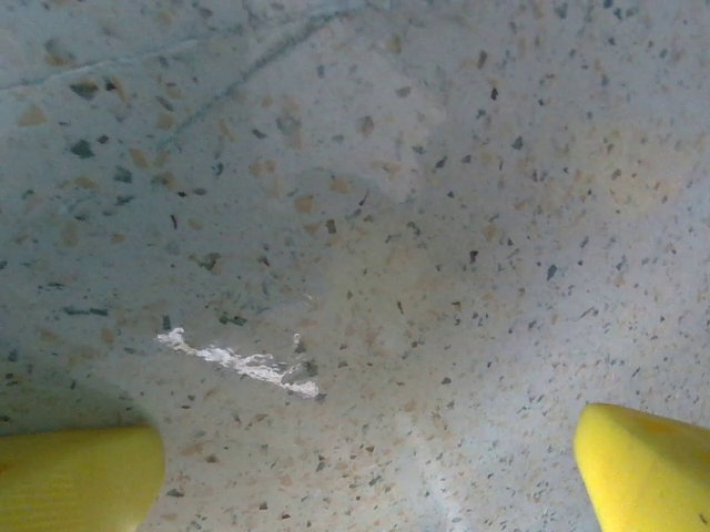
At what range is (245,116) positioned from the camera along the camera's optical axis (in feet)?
0.225

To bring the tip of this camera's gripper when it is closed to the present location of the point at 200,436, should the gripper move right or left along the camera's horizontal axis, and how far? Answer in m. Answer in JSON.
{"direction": "left", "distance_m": 0.034}

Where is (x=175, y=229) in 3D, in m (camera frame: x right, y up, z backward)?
(-0.030, 0.006, -0.071)

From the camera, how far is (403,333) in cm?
10.1

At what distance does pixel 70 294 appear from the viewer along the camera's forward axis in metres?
0.069

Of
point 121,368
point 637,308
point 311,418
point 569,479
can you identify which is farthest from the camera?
point 569,479

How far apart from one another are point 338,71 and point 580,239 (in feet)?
0.256

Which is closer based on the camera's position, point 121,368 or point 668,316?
point 121,368

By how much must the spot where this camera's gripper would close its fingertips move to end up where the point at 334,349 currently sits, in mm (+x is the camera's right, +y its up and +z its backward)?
(-6, 16, -2)

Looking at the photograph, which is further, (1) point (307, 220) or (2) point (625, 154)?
(2) point (625, 154)

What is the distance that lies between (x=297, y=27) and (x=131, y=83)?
0.026 meters

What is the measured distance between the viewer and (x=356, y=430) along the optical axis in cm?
10.8

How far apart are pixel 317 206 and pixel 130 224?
1.23 inches

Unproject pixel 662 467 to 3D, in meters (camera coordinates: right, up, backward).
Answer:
(0.049, -0.032, -0.067)

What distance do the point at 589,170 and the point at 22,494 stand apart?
125 mm

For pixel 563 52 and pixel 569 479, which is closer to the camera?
pixel 563 52

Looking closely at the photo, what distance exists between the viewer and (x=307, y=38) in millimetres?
67

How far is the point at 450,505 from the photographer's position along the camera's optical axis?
0.461 feet

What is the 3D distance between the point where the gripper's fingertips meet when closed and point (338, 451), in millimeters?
21

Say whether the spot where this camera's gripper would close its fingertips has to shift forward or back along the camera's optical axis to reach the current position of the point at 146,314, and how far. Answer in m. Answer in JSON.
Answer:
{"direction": "back", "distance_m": 0.018}

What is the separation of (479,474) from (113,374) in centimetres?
11.6

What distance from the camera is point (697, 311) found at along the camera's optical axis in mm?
153

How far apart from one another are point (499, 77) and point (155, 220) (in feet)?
0.225

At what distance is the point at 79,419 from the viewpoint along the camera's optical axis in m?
0.078

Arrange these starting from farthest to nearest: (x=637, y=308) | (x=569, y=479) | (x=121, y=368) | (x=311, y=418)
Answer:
(x=569, y=479) > (x=637, y=308) > (x=311, y=418) > (x=121, y=368)

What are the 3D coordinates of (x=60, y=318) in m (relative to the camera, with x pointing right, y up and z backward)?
(-0.048, -0.009, -0.070)

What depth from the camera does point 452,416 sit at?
0.121 meters
